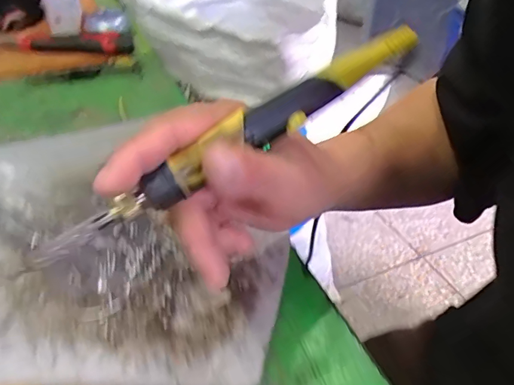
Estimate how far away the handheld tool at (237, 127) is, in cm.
19.2
